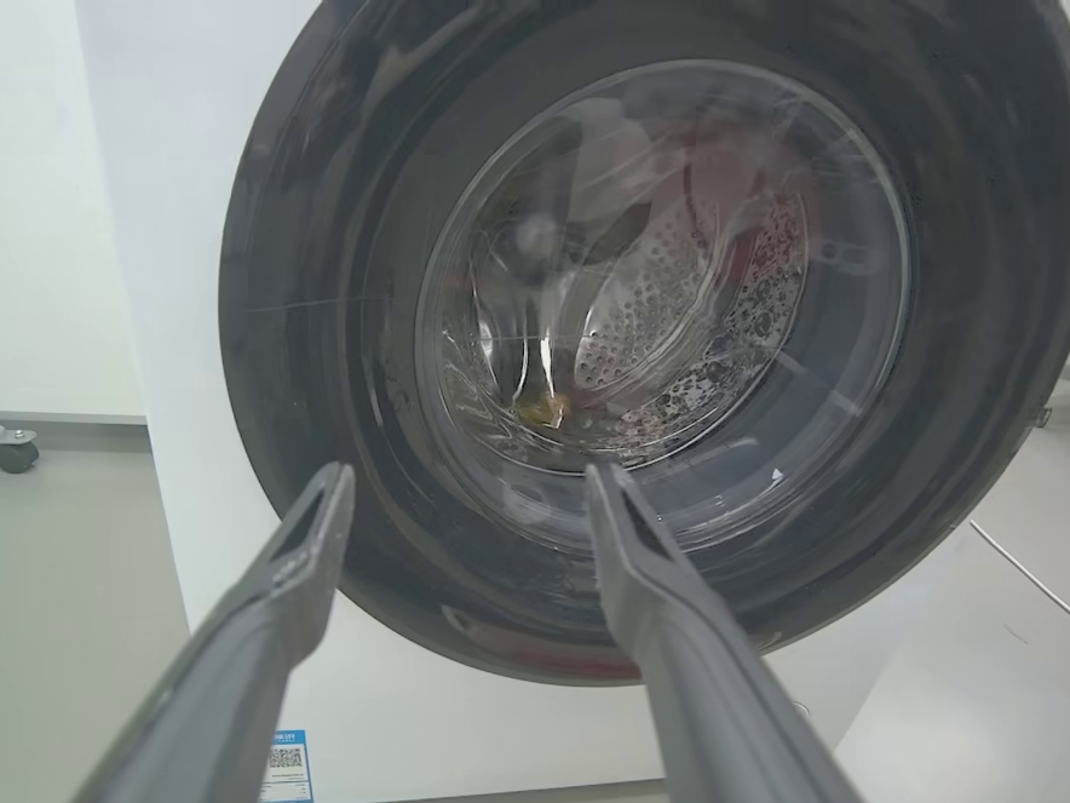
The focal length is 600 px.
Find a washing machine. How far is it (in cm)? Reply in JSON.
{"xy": [464, 483], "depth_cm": 39.2}
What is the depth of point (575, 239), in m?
0.349
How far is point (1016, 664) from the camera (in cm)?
87.8
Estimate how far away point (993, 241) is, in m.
0.324
